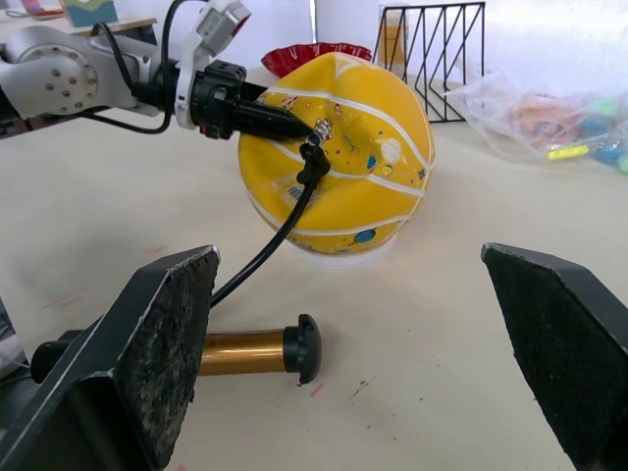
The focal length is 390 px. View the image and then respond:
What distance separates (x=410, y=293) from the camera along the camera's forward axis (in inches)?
12.41

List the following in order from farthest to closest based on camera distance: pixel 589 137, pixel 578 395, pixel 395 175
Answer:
pixel 589 137, pixel 395 175, pixel 578 395

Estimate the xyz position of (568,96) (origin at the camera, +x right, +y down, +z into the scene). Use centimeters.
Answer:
(38.6, -20.6, 57.8)

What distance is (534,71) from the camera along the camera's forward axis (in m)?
0.69

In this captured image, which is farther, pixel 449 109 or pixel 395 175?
pixel 449 109

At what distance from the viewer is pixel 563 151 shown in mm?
462

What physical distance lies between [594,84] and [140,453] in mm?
801

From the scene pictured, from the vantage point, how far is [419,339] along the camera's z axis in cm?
27.8

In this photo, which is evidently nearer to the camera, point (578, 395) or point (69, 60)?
point (578, 395)

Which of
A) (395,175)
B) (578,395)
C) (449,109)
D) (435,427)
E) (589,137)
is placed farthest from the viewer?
(449,109)

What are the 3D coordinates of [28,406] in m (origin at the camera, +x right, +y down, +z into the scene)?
(-0.040, 0.024, 0.053)

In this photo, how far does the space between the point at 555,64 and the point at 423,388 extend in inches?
26.12

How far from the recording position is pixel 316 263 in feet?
1.16

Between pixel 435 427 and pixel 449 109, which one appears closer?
pixel 435 427

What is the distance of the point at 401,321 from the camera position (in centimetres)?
29.3

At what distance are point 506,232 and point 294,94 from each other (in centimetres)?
23.6

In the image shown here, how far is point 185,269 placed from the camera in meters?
0.08

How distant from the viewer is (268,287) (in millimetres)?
334

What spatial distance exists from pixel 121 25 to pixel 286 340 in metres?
1.43

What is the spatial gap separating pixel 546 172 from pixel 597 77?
1.034 feet

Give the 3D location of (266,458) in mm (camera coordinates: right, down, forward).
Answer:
(-28, 132, 222)

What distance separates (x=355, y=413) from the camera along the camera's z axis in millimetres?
238

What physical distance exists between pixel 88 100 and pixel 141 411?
33.0 centimetres
